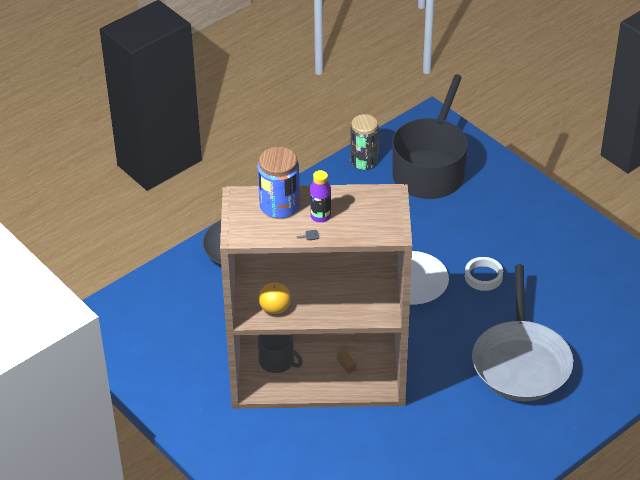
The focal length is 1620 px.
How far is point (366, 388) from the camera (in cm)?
383.0
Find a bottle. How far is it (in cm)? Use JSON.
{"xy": [320, 197], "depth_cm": 343.6}
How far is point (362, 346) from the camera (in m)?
3.924
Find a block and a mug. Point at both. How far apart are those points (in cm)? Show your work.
Block: pixel (346, 361), depth ≈ 385.6 cm
Mug: pixel (277, 353), depth ≈ 381.7 cm
Difference in the image plane ≈ 16.5 cm
Depth difference = 385.6 - 381.7 = 3.9 cm
Total distance = sqrt(difference in the image plane^2 + depth difference^2) = sqrt(16.5^2 + 3.9^2) = 17.0 cm
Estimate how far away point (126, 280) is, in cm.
411.1
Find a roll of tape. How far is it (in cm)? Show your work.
Location: (486, 263)
Edge pixels: (465, 274), (502, 274)
Apparent span = 502 - 465 = 37 px
True span ≈ 9.8 cm
Depth = focal length * true span / apparent span = 1620 * 9.8 / 37 = 429.1 cm
